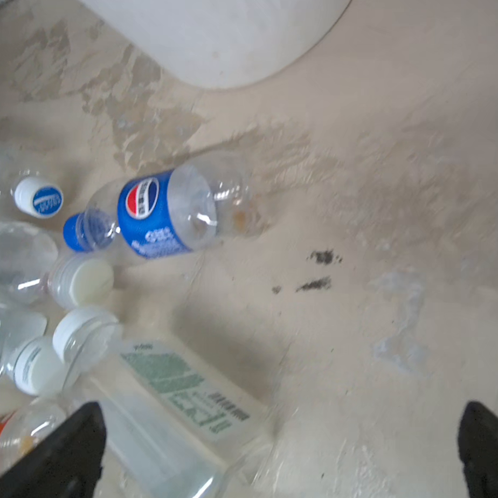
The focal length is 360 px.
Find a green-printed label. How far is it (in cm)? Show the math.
Position in the image: (182, 387)
Edges: (131, 342), (232, 431)
Span in pixels = √((232 - 131)² + (431 - 342)²) = 135 px
Real span ≈ 8.6 cm
Depth = focal length · real span / span in pixels = 360 · 8.6 / 135 = 22.9 cm
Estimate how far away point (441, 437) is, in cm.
19.6
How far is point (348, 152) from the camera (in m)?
0.25
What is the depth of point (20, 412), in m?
0.24
